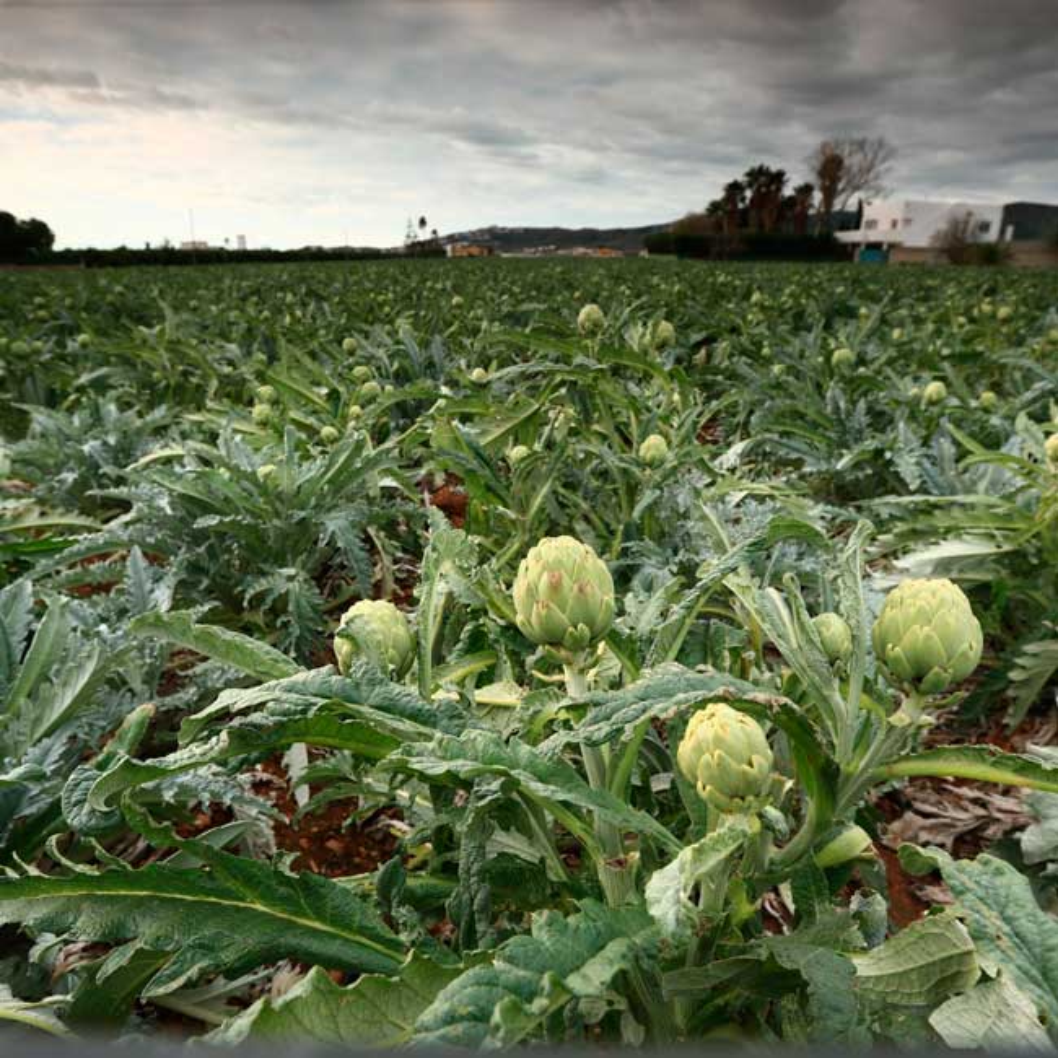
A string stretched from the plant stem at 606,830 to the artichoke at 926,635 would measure 324 mm.
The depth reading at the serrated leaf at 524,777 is 887 mm.
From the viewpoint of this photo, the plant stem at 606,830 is 1017 mm away.
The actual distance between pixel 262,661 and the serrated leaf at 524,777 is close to 274 mm.
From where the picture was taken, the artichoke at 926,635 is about 923 mm away.
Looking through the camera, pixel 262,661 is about 1014 mm away.
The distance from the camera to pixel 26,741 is 1409 mm.
